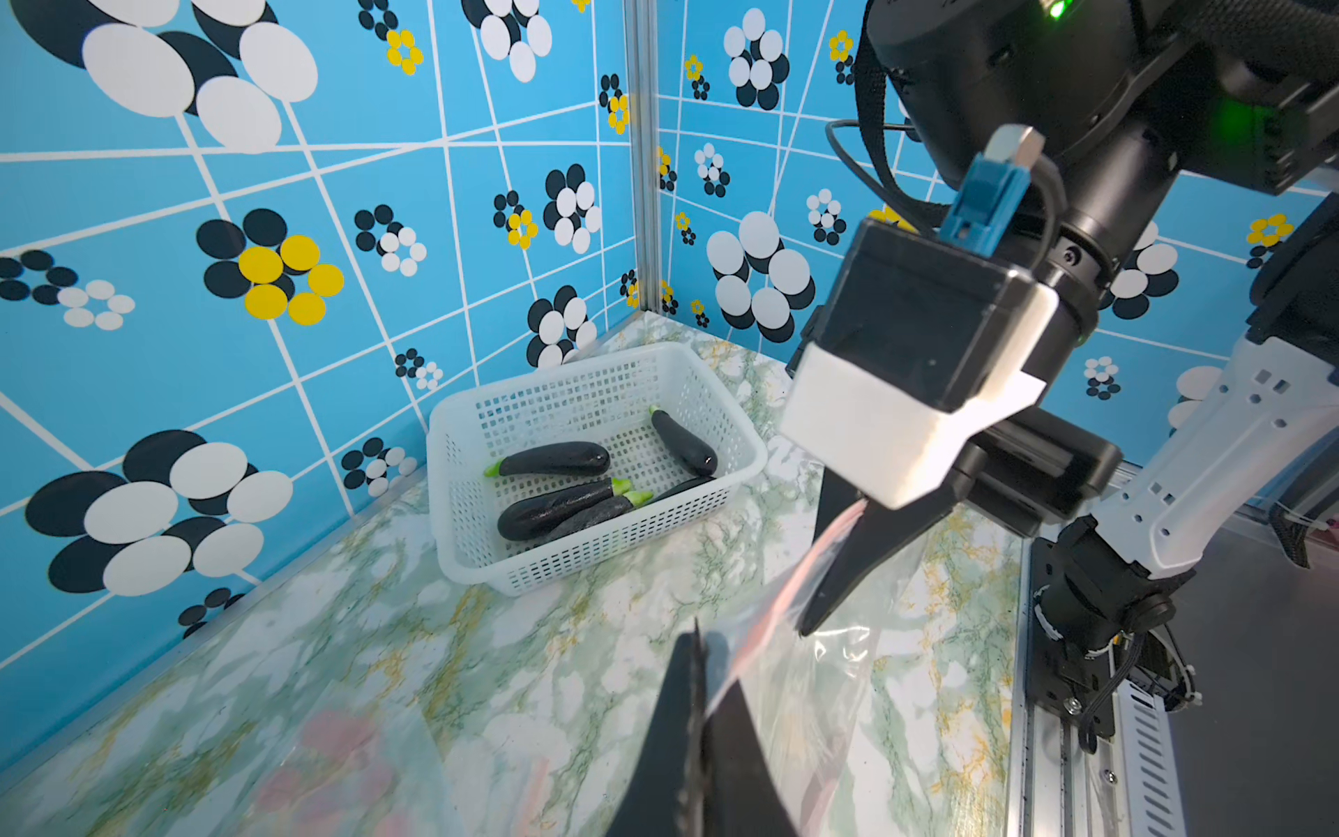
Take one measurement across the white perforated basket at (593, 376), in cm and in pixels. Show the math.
Physical size ≈ 36.4 cm
Edges: (430, 518), (728, 392)
Size in pixels = √((728 - 430)² + (518 - 392)²) = 324 px
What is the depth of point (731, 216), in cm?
85.5
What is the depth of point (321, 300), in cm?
49.8
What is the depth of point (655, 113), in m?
0.829
